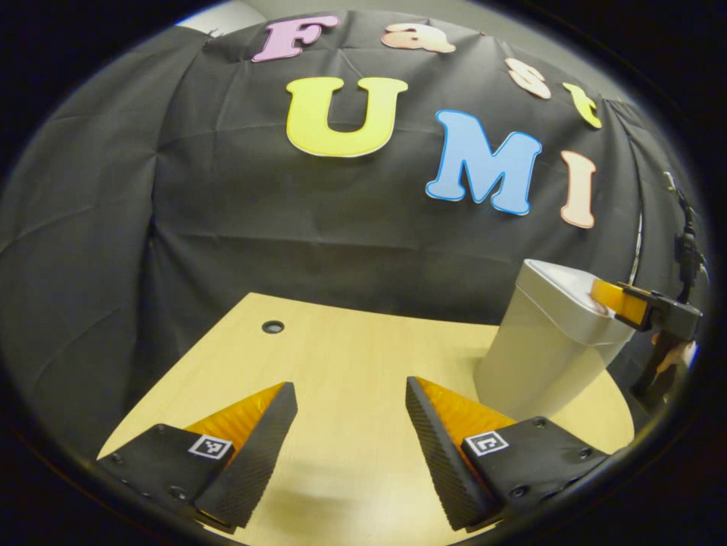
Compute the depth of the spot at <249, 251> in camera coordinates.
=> ~699mm
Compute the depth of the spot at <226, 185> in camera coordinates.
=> ~620mm
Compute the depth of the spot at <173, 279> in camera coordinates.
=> ~732mm
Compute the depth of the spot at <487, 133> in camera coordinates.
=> ~553mm
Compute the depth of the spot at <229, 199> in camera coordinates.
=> ~635mm
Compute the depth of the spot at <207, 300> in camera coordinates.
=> ~765mm
